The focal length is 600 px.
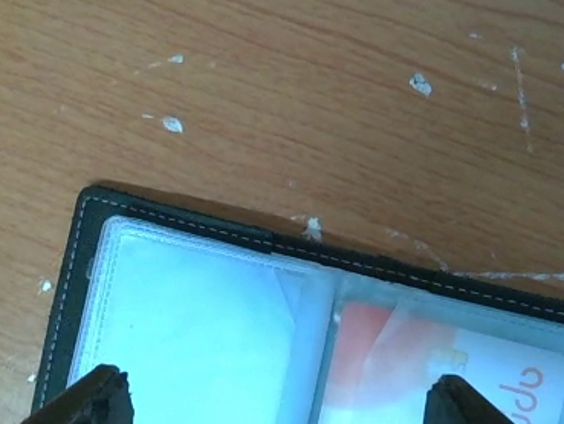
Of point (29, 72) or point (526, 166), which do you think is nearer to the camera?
point (526, 166)

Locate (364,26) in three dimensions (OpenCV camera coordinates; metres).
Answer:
(0.022, -0.049, 0.157)

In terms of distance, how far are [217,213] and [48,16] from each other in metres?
0.08

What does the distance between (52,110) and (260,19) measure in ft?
0.22

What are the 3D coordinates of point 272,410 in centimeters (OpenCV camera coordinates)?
(-0.2, 5.0, 15.1)

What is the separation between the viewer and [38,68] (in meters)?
0.17

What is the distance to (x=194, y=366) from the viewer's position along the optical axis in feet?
0.51

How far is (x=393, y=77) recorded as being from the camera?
0.513ft

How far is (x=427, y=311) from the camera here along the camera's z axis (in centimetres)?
14.7

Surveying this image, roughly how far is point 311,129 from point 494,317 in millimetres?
66

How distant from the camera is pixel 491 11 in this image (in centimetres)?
15.2

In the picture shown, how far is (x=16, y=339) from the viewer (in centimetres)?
17.6

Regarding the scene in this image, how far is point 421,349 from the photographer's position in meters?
0.15

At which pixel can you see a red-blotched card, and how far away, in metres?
(387, 403), 0.148 metres

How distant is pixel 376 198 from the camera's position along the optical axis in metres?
0.16

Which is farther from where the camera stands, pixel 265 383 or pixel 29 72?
pixel 29 72

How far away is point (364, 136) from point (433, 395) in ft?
0.27
